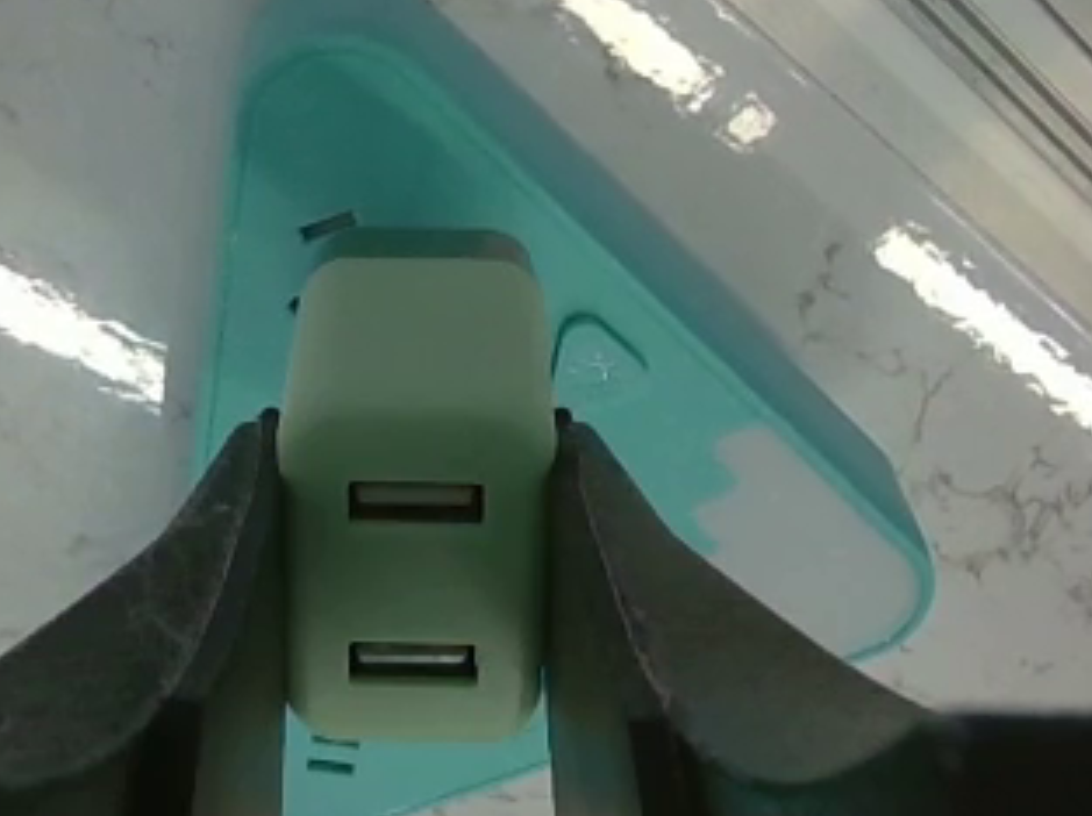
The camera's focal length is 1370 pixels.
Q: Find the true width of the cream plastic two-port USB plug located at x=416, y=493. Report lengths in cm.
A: Looks like 2.4 centimetres.
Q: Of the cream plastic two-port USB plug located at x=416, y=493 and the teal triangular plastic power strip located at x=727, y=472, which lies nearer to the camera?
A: The cream plastic two-port USB plug, it seems.
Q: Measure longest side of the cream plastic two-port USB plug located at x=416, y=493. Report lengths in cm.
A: Best guess, 5.6 centimetres.
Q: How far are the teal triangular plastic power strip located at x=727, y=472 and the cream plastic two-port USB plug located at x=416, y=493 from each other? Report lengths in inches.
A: roughly 5.3 inches
